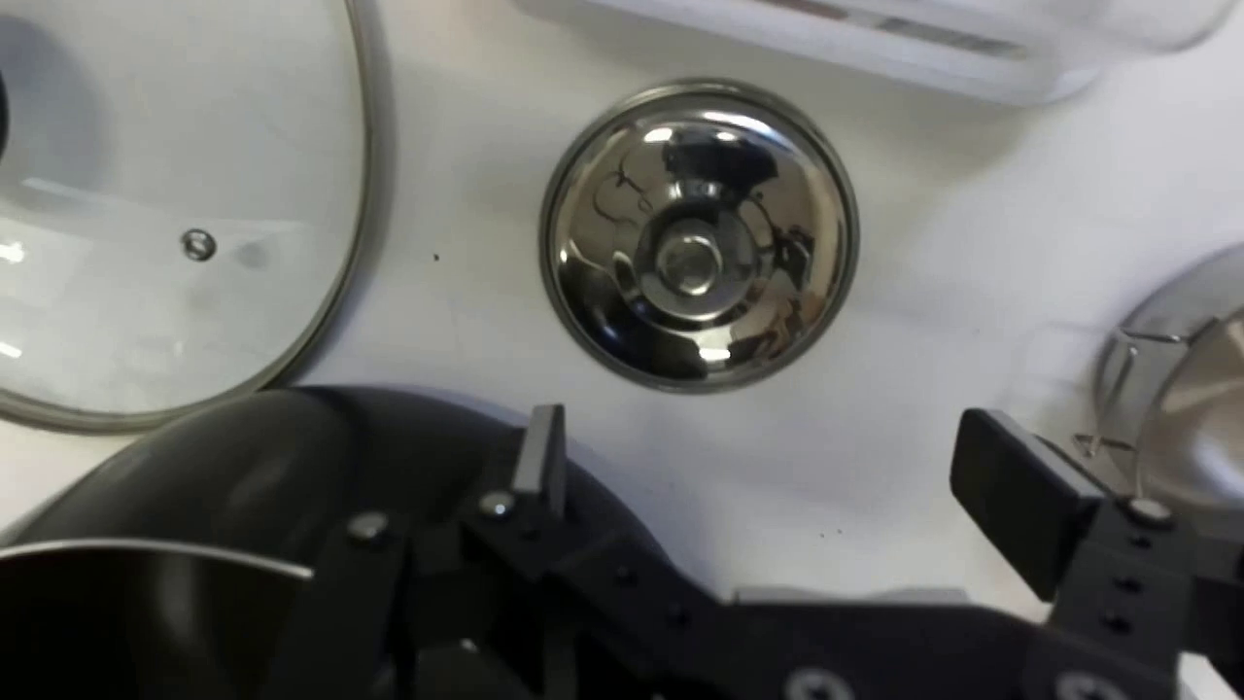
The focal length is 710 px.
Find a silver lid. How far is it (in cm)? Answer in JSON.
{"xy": [700, 321], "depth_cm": 22.1}
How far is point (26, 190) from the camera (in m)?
0.241
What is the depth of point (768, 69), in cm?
19.6
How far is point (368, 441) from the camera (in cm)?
18.5
